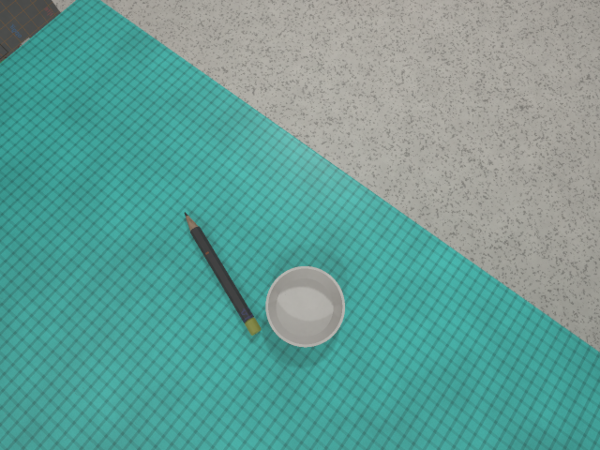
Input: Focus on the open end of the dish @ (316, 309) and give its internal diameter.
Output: 6 cm
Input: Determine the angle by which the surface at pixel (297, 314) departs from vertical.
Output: 90°
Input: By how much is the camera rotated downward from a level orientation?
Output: 74°
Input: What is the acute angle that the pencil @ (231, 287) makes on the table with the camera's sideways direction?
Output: 57°
